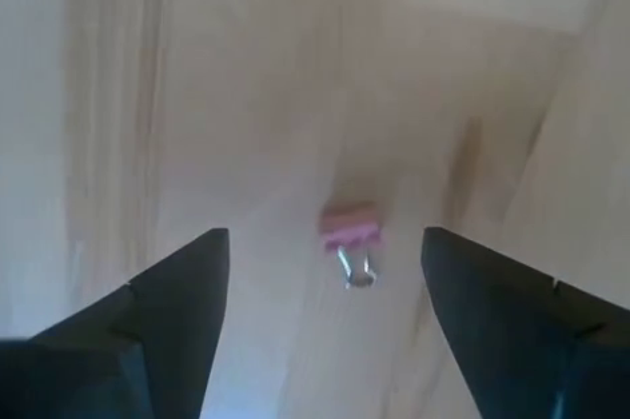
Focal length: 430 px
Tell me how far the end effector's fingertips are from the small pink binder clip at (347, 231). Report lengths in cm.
0.8 centimetres
